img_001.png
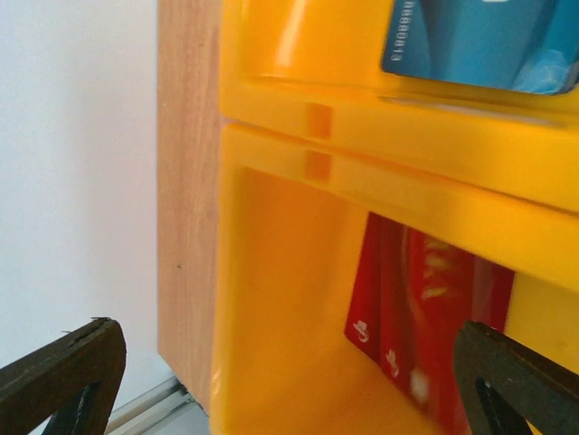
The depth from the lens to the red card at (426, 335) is 0.139 m.
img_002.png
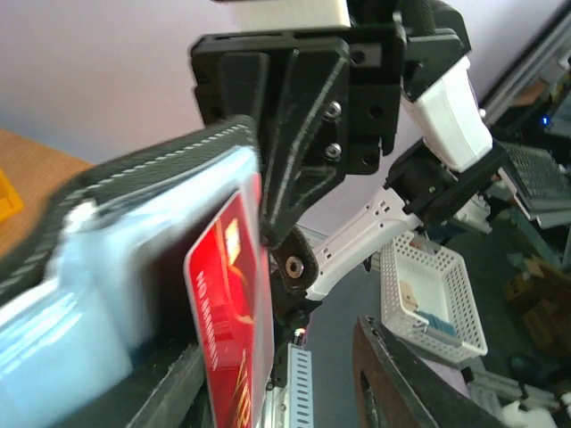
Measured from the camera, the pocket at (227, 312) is 0.086 m away.
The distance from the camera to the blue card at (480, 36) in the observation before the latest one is 0.101 m.
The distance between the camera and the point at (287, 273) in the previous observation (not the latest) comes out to 0.128 m.
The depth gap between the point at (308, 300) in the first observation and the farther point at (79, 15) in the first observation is 0.067 m.
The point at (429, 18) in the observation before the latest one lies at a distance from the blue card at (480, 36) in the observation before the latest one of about 0.016 m.
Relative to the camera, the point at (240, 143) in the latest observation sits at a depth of 0.103 m.
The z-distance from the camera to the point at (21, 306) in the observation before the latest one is 0.254 m.
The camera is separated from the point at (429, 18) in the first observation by 0.108 m.
